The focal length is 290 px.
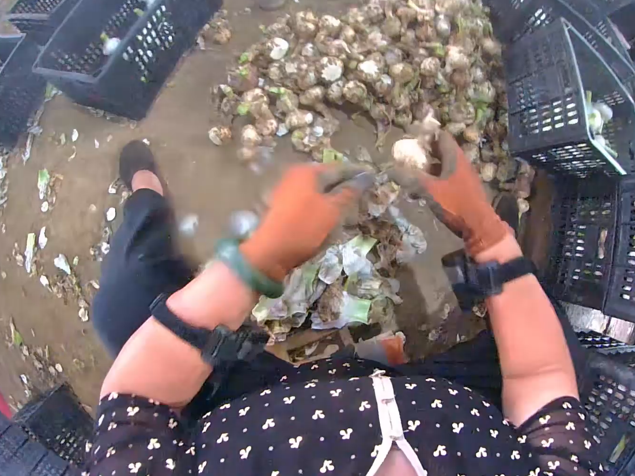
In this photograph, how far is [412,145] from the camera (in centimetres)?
29.5

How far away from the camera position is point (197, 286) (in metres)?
0.23

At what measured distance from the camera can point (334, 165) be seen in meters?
0.26

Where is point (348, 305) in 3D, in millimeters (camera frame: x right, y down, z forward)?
(65, 140, 592)

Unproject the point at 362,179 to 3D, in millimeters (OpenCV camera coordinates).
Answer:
(42, -54, 264)

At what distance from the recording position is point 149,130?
0.59 m

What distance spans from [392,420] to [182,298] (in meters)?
0.19

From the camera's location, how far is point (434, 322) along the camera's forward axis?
0.66m

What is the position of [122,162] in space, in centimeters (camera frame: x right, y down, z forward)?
(-46.9, -18.7, 57.2)

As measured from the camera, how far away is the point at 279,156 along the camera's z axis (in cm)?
62.5

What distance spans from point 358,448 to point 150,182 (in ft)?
1.94

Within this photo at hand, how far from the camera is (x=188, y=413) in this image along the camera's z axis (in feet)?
0.66

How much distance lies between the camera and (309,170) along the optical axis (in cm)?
24.8

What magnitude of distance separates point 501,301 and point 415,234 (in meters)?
0.40

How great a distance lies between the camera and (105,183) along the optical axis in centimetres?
56.3
